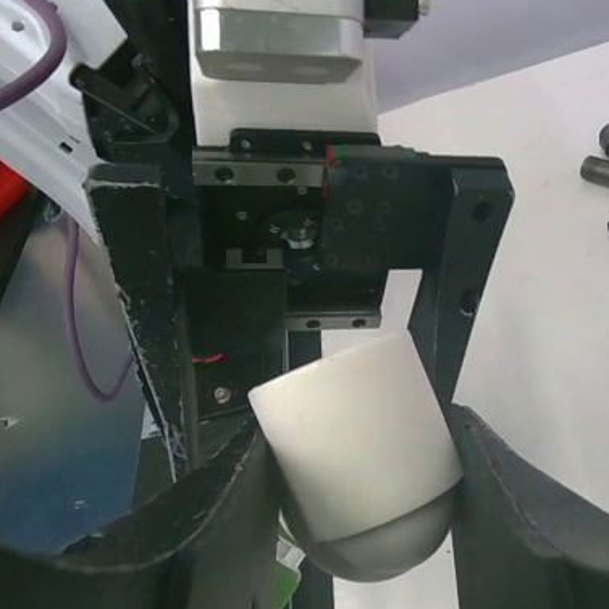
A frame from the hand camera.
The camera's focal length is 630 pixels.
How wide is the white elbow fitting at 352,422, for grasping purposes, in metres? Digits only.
0.032
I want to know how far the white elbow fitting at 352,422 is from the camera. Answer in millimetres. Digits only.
111
